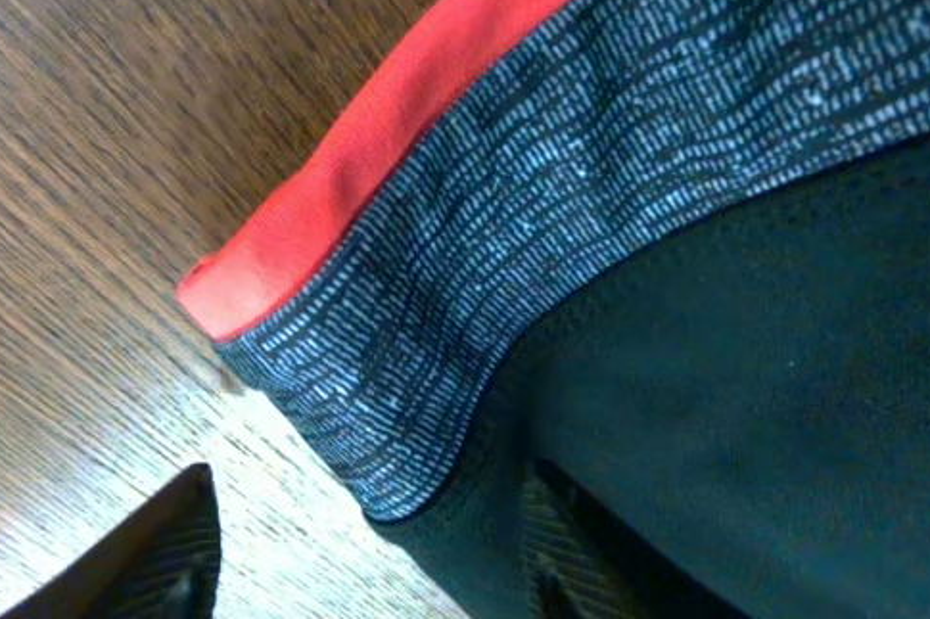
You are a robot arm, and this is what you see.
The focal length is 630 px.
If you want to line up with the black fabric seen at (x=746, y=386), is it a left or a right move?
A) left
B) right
B
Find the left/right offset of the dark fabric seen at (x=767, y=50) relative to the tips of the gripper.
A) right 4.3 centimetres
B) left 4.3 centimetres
A
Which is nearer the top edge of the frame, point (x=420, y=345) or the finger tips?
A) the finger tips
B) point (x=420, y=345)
B
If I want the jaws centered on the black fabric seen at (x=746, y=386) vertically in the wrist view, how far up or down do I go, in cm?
Up 1.1 centimetres.
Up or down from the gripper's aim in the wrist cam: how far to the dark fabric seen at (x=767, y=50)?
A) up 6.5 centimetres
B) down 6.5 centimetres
A
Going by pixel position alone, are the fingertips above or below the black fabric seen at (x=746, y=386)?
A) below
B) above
A
